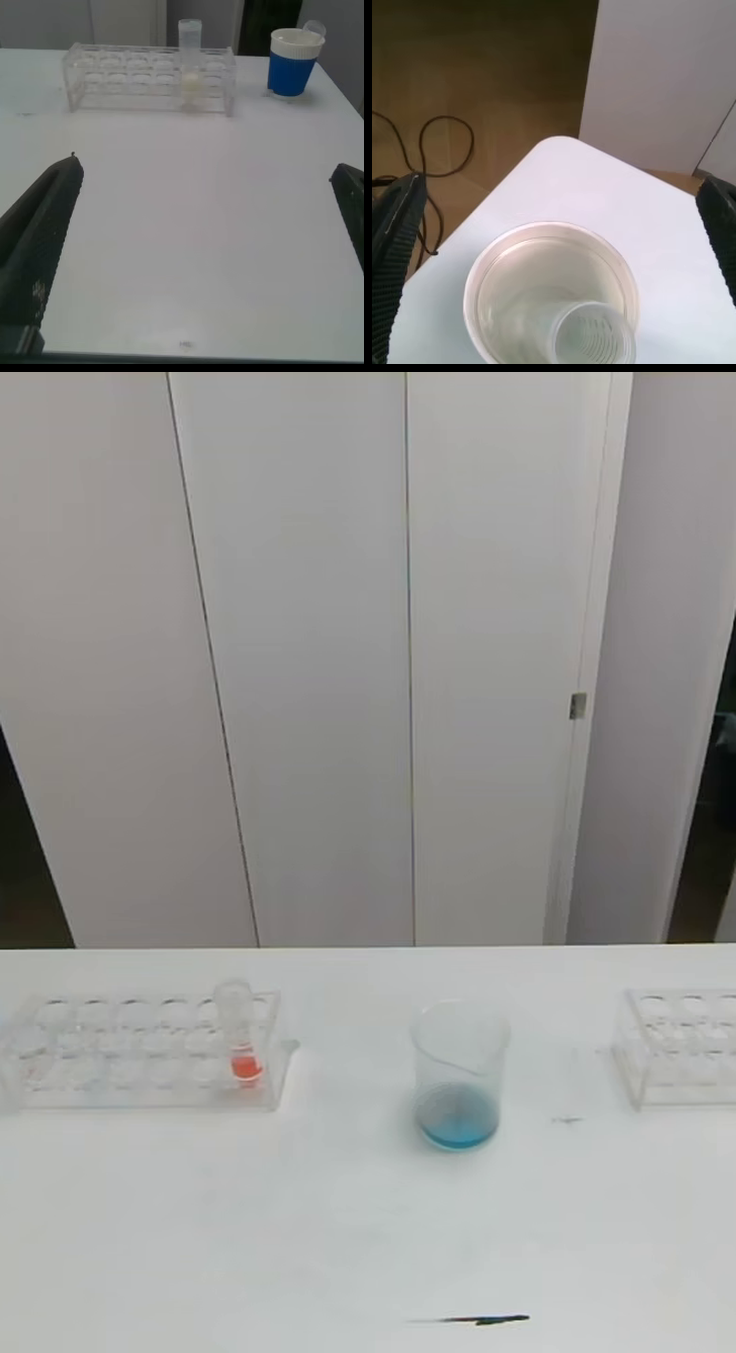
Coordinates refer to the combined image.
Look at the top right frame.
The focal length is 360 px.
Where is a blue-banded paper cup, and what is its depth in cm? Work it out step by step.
Location: (551, 294)
Opposite edges: (464, 297), (639, 312)
Span in the image = √((639 - 464)² + (312 - 297)²) = 176 px
Physical span ≈ 7.7 cm
Depth = focal length · physical span / span in the image = 360 · 7.7 / 176 = 15.8 cm
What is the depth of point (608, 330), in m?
0.15
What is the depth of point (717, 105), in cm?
95.1
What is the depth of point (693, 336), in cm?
23.5
